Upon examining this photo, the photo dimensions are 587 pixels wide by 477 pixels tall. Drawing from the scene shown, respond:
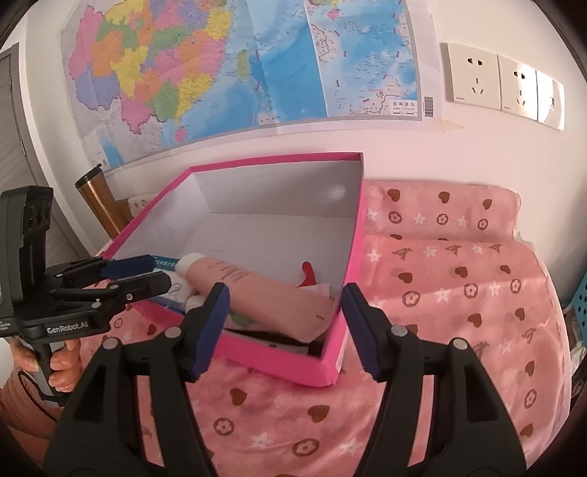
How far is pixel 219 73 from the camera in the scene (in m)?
0.27

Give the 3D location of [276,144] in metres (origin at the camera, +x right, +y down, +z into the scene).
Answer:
(-0.013, -0.134, 0.331)

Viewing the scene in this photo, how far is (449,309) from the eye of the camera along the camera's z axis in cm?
18.4

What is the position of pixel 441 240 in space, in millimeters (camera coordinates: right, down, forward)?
(222, 13, 266)

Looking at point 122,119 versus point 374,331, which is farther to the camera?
point 122,119

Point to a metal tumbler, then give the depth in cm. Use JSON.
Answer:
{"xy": [97, 198], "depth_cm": 39.4}

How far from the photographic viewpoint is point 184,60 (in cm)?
26.6

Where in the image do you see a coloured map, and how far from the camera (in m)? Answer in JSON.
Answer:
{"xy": [220, 73], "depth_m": 0.273}

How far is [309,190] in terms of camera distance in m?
0.32

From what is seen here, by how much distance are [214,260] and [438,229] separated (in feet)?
1.03

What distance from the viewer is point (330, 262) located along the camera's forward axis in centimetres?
28.0

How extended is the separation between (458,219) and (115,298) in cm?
41.8

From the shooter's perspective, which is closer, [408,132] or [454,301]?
[454,301]

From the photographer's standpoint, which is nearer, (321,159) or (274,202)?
(321,159)

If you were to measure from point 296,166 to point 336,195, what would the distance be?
6.9 cm

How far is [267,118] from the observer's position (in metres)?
0.31

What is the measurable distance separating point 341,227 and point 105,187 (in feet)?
1.74

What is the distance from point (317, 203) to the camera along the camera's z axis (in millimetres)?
331

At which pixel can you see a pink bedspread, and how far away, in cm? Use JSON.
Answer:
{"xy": [459, 294], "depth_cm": 19.1}

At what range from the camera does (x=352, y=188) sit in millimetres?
292
